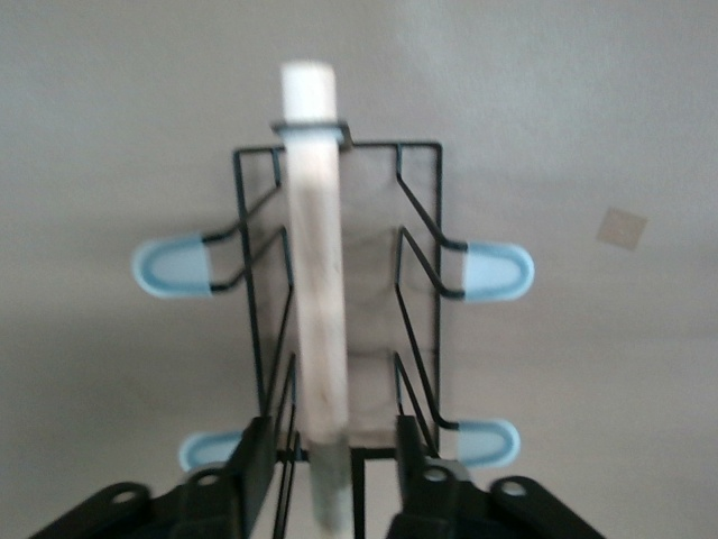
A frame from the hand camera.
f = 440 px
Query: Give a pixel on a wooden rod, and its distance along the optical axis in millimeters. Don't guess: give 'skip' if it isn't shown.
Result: [316, 282], 150 mm
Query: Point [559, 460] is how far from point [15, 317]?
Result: 422 mm.
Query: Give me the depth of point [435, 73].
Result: 269 mm.
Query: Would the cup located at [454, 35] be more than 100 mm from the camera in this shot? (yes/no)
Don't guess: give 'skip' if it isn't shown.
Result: skip
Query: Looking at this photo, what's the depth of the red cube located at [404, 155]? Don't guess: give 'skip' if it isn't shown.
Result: skip
